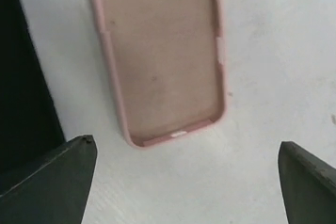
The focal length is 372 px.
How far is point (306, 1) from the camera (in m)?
0.273
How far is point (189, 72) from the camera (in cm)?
25.1
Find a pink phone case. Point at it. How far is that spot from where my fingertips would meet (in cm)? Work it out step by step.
Where the fingertips would meet: pixel (185, 147), depth ≈ 14.9 cm
Pink phone case: pixel (154, 16), depth ≈ 22.5 cm
Forward = object depth − fingertip depth = 22.5 − 14.9 = 7.6 cm
Right of the fingertips ≈ -2.1 cm
Down from the fingertips ≈ -7.1 cm
Straight-line distance = √(forward² + right² + down²) = √(7.6² + (-2.1)² + (-7.1)²) = 10.6 cm
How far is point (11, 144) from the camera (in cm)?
21.1
